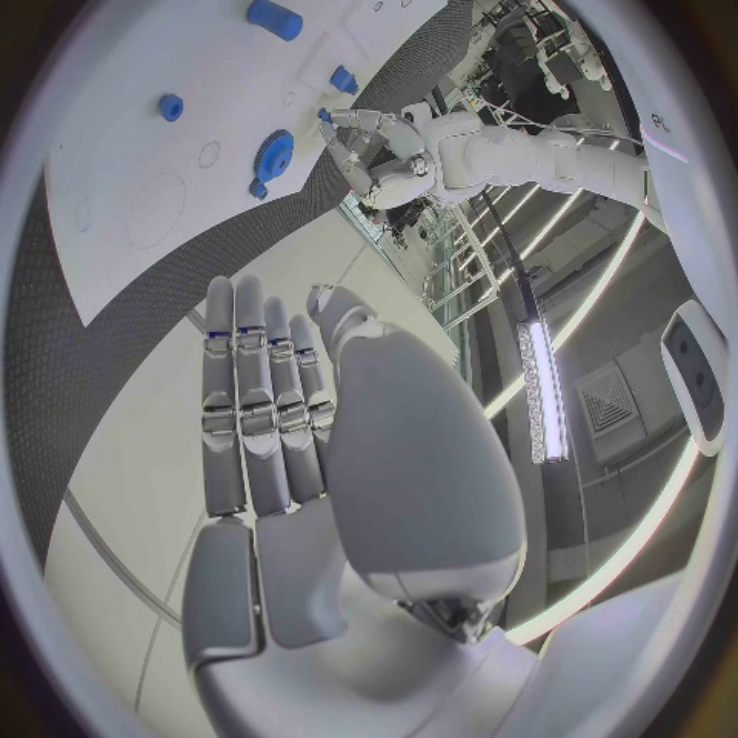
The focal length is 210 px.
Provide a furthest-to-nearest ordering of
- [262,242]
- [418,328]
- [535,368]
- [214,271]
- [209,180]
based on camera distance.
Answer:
[418,328] > [535,368] > [262,242] > [214,271] > [209,180]

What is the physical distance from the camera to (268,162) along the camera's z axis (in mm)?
191

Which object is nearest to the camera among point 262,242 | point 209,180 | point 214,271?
point 209,180

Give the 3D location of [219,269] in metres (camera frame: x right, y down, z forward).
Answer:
(-0.248, -0.136, 0.294)

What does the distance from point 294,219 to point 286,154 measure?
11.15 inches

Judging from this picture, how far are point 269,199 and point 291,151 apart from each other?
0.337 ft

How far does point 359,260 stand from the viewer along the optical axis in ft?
3.43

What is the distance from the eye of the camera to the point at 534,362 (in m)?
0.51

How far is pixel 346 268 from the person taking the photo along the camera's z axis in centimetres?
101.6

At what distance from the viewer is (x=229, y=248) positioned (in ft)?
0.93

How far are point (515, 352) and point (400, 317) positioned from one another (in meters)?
1.56

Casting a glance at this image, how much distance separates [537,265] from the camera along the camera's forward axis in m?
2.02

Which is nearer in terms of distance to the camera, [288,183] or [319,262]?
[288,183]

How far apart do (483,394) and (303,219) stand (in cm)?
206.9

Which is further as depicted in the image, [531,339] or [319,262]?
[319,262]

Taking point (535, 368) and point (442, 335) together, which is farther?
point (442, 335)

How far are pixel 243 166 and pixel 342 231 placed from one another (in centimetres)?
92.1

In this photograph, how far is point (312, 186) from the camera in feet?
1.30

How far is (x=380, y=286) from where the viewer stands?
1.09 metres

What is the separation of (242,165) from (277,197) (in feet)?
0.47

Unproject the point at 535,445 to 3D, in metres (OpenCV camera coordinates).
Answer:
(0.487, 0.174, 0.443)

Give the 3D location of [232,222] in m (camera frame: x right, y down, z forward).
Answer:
(-0.189, -0.171, 0.240)

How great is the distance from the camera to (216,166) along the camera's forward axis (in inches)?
5.48
